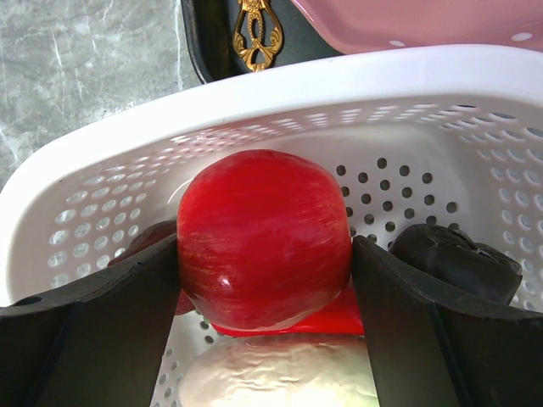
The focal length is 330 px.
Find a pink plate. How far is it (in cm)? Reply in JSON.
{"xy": [355, 25], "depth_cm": 14.6}
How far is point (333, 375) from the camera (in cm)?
16.1
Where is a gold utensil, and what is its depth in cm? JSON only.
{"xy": [253, 16], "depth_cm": 16.3}
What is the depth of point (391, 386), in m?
0.094
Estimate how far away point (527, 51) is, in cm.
8.1
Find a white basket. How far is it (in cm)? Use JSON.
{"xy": [422, 97], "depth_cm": 8.9}
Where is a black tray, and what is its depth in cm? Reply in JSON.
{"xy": [209, 19], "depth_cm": 15.8}
